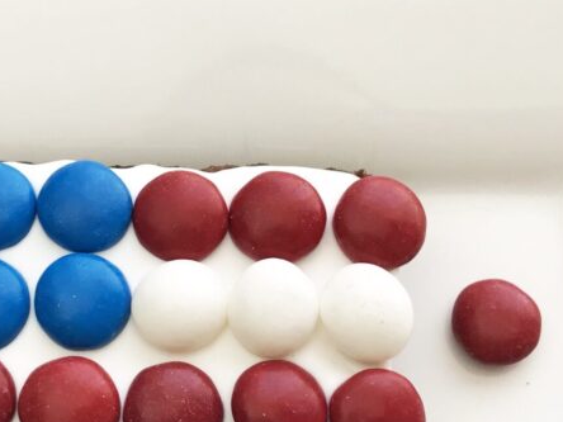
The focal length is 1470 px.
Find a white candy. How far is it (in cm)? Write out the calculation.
Pixel: (274, 308)
Opposite edges: (268, 358), (279, 259)
Span in pixels = √((279 - 268)² + (358 - 259)²) = 100 px
True span ≈ 1.2 cm
Depth = focal length · true span / span in pixels = 1470 · 1.2 / 100 = 17.6 cm
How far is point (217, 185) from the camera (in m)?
0.194
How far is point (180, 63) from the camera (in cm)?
19.8
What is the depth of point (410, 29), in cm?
19.5
